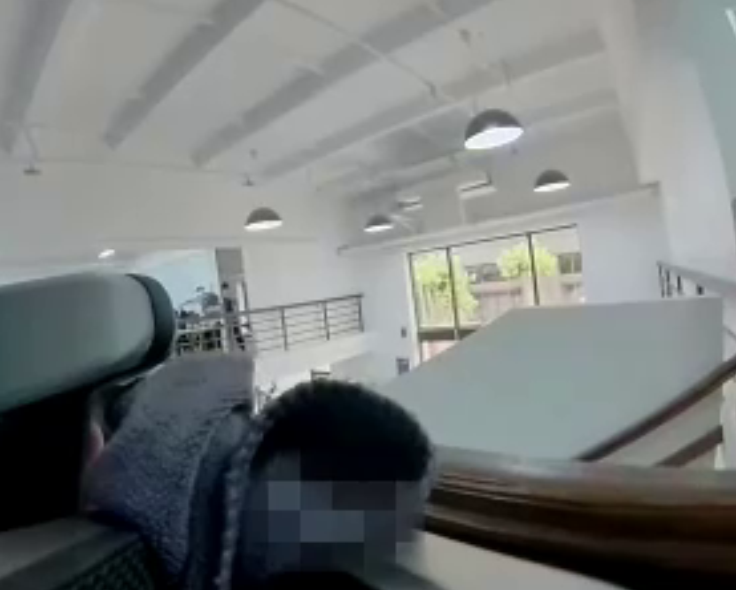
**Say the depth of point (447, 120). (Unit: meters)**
5.36 metres

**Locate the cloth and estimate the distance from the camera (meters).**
(192, 492), 0.08 metres

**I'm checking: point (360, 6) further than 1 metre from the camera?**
yes

